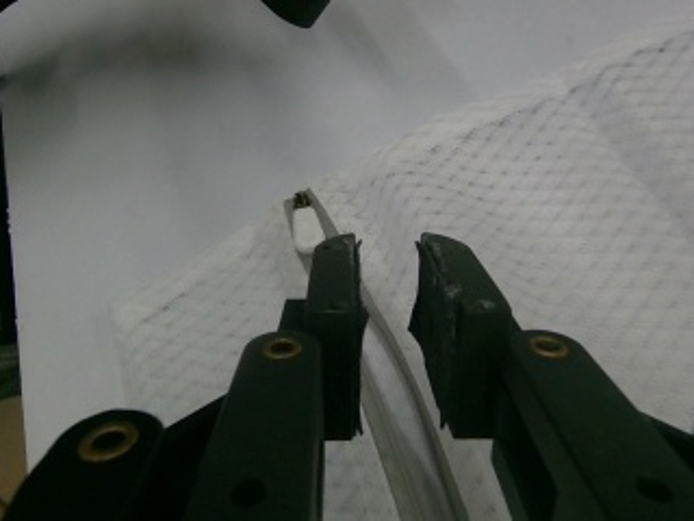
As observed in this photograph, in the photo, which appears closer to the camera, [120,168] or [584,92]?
[584,92]

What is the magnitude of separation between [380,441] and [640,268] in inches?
3.72

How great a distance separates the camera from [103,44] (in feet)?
0.88

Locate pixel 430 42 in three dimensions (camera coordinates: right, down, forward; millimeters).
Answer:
(37, -98, 209)

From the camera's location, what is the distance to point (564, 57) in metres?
0.19

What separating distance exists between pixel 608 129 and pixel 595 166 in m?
0.02

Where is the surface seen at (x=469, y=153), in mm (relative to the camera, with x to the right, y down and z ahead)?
(46, -40, 176)

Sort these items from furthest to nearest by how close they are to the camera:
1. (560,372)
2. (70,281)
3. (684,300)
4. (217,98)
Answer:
(217,98)
(70,281)
(684,300)
(560,372)

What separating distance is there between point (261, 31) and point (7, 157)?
144mm

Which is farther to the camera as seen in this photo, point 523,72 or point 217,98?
point 217,98

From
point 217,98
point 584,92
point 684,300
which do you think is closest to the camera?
point 684,300

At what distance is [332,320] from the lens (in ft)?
0.25

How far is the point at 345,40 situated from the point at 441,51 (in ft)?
0.15

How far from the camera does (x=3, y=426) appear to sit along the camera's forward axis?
26.5cm

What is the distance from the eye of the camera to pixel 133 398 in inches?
6.59

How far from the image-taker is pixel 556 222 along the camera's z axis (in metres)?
0.15

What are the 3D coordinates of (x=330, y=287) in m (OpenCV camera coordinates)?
(-0.003, 0.005, 0.084)

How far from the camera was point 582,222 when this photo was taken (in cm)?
15.1

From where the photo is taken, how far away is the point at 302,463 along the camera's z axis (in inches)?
2.02

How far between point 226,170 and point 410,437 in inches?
5.21

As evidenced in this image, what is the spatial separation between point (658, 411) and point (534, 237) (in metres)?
0.06

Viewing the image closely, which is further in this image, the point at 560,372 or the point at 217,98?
the point at 217,98

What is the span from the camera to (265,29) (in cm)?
23.8
